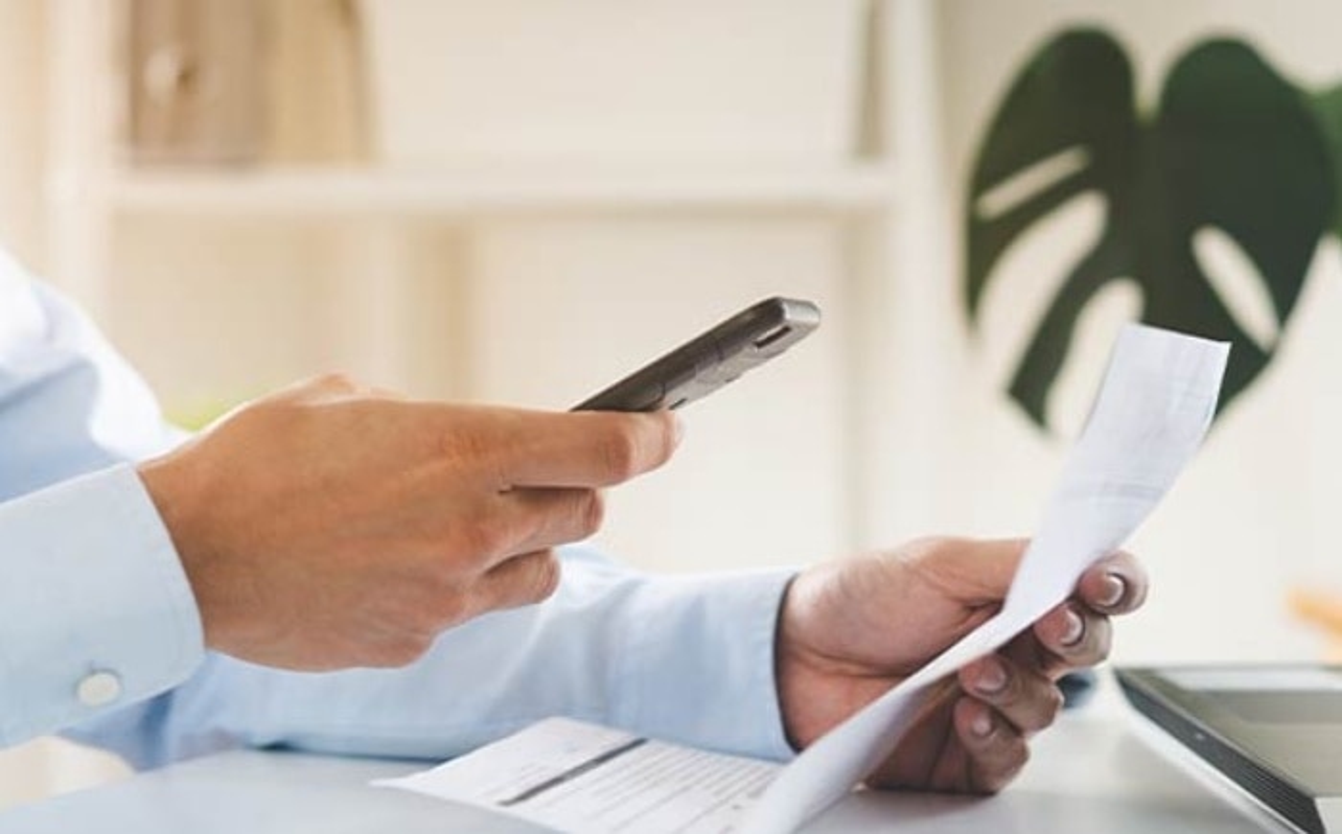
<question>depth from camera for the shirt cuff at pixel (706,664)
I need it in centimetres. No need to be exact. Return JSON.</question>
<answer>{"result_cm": 108}</answer>
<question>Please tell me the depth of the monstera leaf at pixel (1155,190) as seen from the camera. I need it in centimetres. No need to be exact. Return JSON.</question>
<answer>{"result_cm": 182}</answer>
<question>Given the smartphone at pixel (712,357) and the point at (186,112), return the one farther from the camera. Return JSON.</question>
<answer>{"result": "point at (186,112)"}</answer>
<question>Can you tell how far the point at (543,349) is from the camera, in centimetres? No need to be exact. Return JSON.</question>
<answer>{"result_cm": 181}</answer>
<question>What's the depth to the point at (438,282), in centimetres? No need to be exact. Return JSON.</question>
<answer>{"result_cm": 198}</answer>
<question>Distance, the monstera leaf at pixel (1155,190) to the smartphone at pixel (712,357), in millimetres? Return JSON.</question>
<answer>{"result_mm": 1014}</answer>
